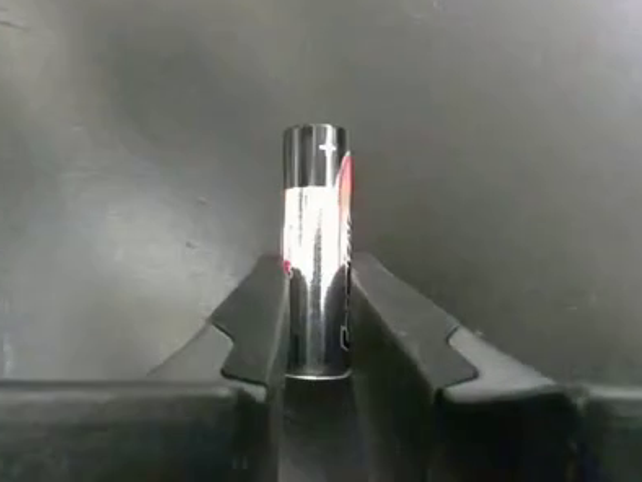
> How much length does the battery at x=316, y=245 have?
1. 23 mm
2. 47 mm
2.
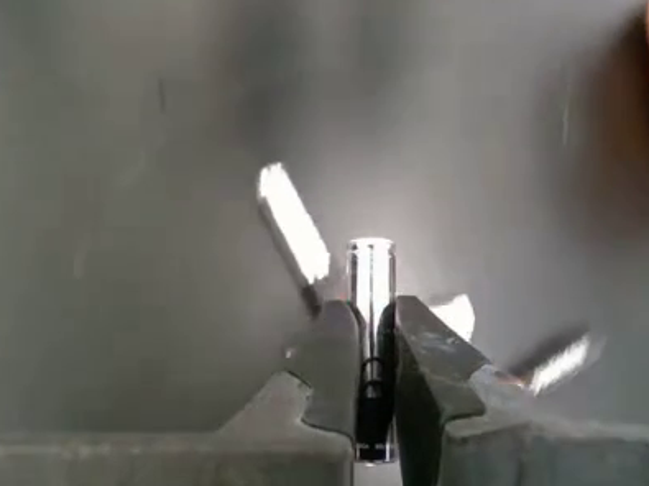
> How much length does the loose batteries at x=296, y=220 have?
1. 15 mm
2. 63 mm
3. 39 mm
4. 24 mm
3.
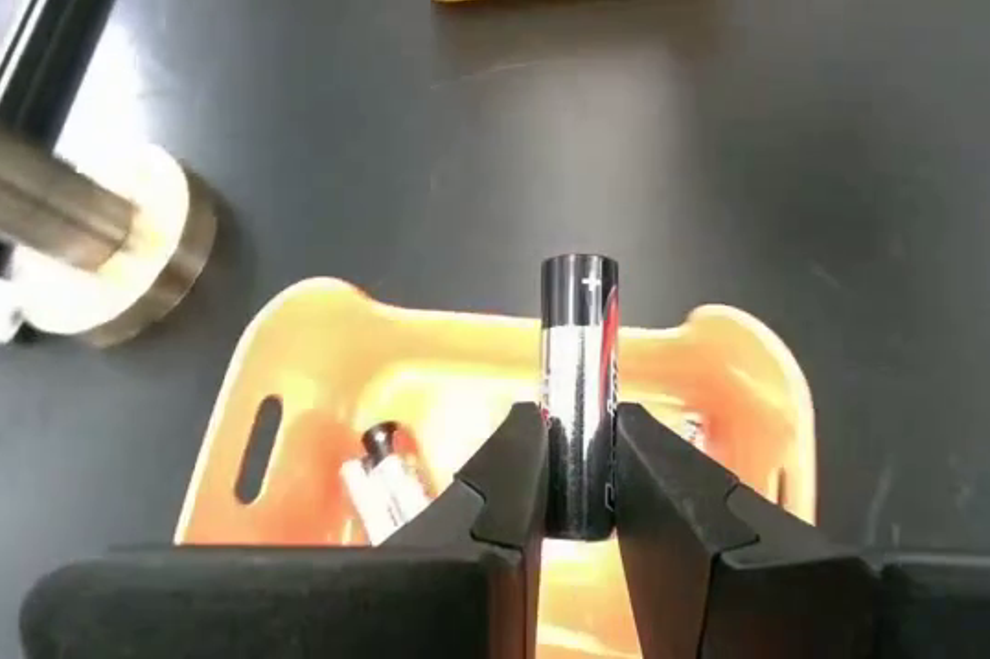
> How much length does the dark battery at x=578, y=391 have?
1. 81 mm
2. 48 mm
2.
